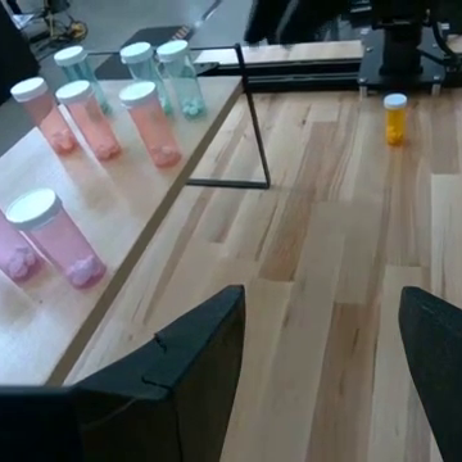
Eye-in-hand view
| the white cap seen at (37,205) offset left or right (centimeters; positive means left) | 14.2 |
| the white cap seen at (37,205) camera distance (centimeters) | 21.3 |
